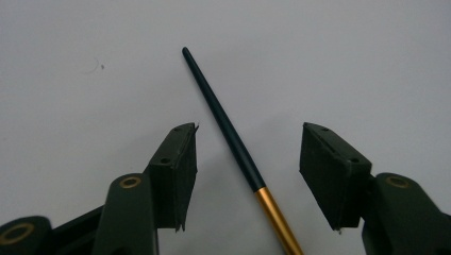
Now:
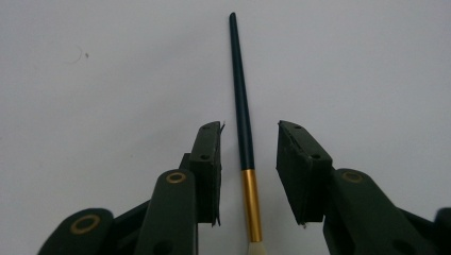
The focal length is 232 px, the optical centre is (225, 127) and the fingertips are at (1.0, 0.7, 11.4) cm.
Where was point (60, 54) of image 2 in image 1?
[77, 64]
